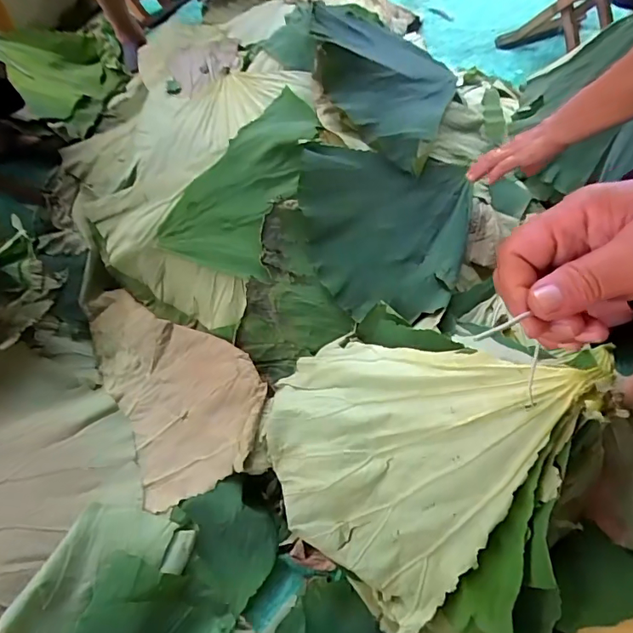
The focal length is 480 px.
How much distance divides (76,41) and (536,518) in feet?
5.107

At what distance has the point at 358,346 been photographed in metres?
0.652

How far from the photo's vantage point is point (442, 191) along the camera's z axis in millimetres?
792

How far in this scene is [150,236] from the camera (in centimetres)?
76.2

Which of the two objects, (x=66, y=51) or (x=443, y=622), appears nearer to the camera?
(x=443, y=622)

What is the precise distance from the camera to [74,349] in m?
0.812

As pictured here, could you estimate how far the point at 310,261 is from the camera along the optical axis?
72.6 cm

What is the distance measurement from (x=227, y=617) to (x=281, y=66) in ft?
2.823

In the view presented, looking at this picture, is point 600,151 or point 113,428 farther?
point 600,151

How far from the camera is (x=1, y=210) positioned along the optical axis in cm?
106.3

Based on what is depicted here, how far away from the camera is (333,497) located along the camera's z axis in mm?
550

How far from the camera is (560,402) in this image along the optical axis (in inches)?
17.17

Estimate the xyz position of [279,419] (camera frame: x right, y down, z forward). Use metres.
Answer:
(-0.046, 0.129, 0.604)

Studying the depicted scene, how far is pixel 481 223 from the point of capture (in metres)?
0.822

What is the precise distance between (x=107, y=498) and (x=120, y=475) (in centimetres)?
3.6

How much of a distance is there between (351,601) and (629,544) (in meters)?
0.342

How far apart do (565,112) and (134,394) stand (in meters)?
0.728

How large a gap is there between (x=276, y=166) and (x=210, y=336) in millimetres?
280

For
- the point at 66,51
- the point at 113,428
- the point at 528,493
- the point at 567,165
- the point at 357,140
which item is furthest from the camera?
the point at 66,51

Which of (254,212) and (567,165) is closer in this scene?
(254,212)

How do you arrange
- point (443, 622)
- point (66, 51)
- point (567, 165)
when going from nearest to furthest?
point (443, 622) → point (567, 165) → point (66, 51)

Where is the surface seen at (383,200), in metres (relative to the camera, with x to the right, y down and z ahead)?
(0.104, -0.181, 0.753)

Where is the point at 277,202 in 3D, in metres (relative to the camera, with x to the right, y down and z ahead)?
(-0.058, -0.173, 0.727)
